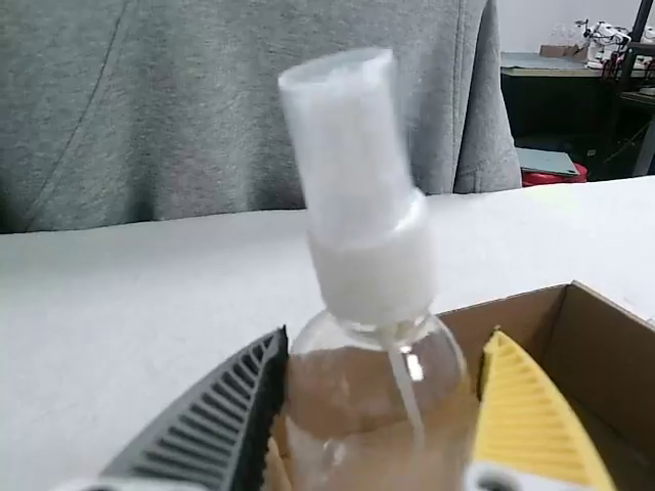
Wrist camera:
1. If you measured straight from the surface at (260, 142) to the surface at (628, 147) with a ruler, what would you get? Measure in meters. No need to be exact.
1.67 m
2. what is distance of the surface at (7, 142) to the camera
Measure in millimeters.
309 mm, roughly.
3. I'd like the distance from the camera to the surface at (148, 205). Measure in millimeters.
It's 351 mm away.
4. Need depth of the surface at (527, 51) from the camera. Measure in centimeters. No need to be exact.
The surface at (527, 51) sits about 189 cm away.
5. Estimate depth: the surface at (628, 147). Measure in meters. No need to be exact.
Roughly 1.60 m.
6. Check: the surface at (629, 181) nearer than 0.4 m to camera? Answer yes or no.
No
